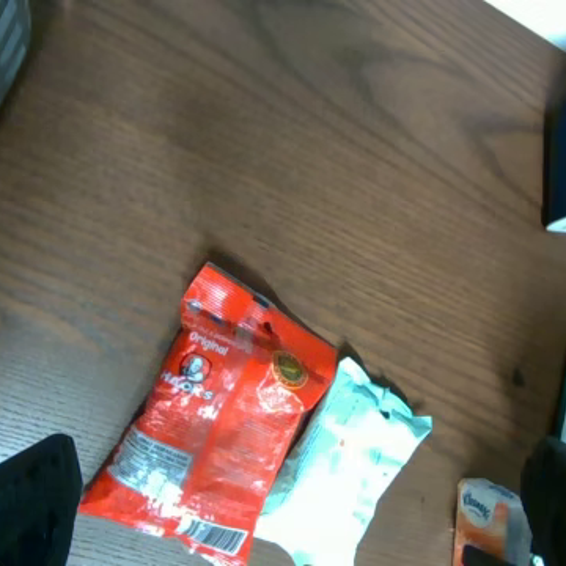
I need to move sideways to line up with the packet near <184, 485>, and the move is 2.6 in to the left.
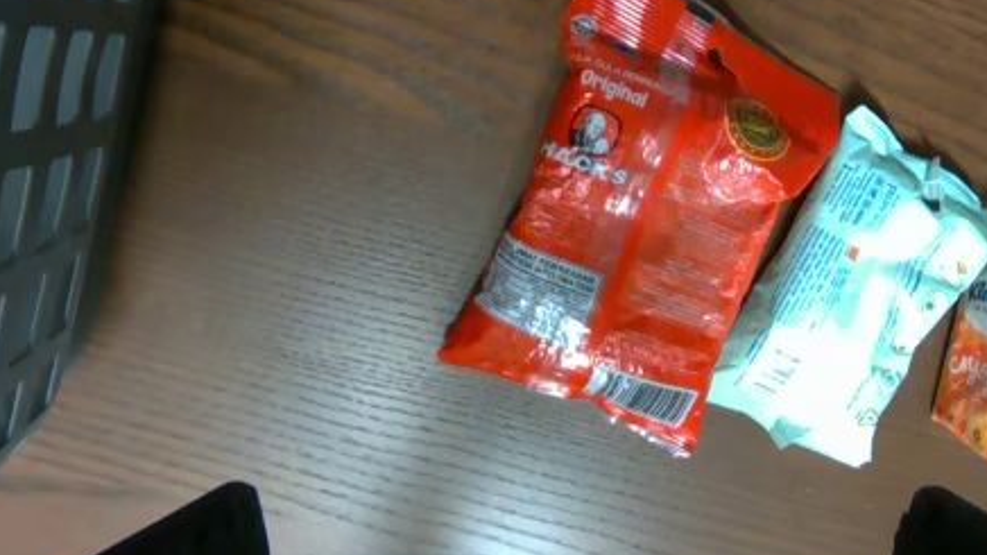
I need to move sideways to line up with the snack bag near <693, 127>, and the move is 1.7 in to the right.
